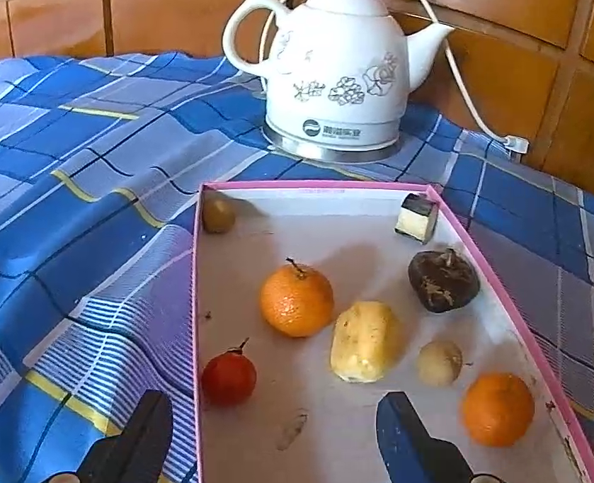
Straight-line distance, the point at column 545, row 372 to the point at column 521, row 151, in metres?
0.383 m

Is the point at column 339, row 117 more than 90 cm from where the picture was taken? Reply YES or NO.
NO

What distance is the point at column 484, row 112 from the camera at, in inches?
20.9 in

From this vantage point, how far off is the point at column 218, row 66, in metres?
0.653 m

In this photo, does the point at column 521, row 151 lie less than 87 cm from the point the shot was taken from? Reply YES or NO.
YES

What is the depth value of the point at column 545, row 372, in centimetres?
20.9 cm

